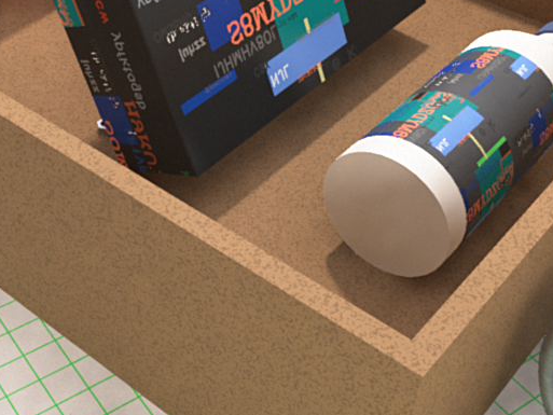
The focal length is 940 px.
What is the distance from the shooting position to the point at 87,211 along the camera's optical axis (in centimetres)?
35.1

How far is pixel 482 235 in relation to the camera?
49.0 centimetres

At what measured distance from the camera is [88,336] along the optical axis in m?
0.411

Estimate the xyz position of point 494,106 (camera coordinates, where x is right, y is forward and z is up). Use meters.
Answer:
(0.104, 0.460, 0.049)

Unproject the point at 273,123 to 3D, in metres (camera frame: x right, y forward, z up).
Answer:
(-0.002, 0.547, 0.049)

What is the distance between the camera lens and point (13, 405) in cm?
39.9

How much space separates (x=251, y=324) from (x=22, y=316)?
160 millimetres

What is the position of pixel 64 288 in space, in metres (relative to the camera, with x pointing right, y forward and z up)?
(-0.092, 0.400, -0.035)

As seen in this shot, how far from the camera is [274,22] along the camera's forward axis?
501 mm

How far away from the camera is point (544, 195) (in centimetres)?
33.9

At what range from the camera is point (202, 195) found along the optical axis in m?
0.499

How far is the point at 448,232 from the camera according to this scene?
425 millimetres

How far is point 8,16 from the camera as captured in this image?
61.4cm
